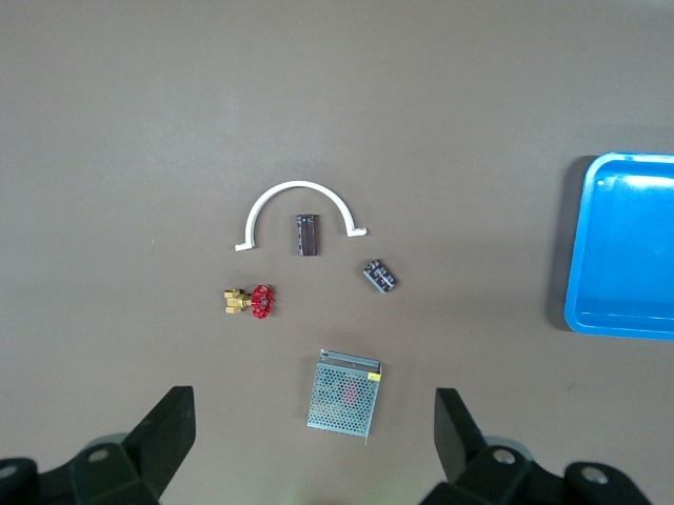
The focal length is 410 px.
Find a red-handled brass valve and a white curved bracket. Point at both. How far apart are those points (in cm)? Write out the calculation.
Red-handled brass valve: at (260, 299), depth ≈ 61.5 cm
White curved bracket: at (352, 231), depth ≈ 60.3 cm
Offset in the image plane ≈ 17.0 cm
Depth offset = 61.5 - 60.3 = 1.2 cm
Total distance = √(offset in the image plane² + depth offset²) = √(17.0² + 1.2²) = 17.0 cm
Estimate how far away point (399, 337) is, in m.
0.65
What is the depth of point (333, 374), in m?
0.63
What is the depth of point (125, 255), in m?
0.66
